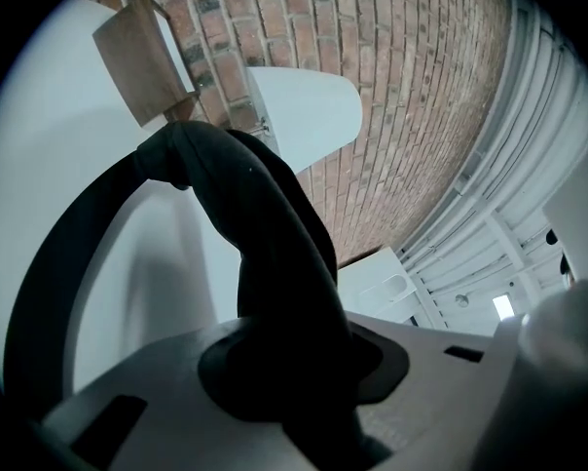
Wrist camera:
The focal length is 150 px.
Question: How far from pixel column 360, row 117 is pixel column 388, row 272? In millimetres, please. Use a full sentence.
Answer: A straight line from pixel column 388, row 272 to pixel column 360, row 117 would be 1566 mm long.

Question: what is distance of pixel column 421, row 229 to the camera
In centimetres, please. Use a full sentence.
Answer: In camera coordinates, pixel column 421, row 229 has a depth of 158.4 cm.

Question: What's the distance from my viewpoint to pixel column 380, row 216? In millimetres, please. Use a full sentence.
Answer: Along the camera's viewing axis, pixel column 380, row 216 is 964 mm out.

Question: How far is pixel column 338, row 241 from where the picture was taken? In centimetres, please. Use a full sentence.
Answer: The estimated depth of pixel column 338, row 241 from the camera is 104.1 cm.

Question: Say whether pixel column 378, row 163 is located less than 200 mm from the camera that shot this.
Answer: No.

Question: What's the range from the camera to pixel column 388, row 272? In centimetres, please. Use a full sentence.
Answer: From where the picture was taken, pixel column 388, row 272 is about 135.4 cm away.

